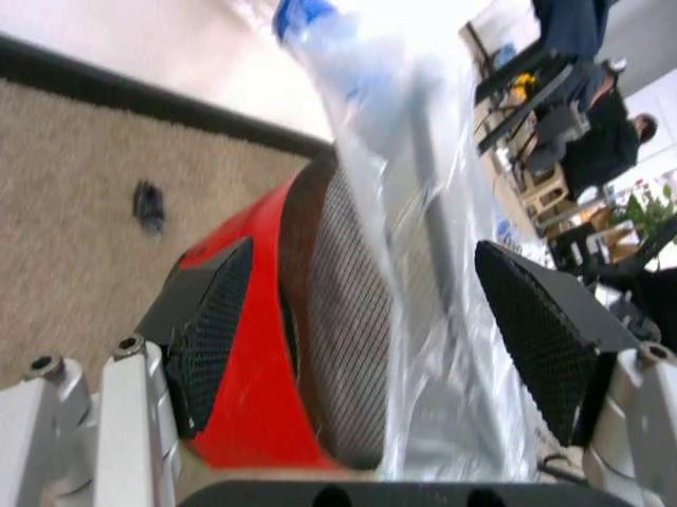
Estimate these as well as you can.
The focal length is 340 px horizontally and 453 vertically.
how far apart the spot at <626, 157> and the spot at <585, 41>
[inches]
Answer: 138.6 inches.
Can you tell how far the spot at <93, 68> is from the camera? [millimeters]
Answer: 415 millimeters.
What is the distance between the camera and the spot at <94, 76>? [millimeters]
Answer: 419 millimeters.
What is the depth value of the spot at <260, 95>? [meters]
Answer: 0.570 meters.
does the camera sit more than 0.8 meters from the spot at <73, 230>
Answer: No.
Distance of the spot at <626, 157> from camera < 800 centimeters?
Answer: Yes.
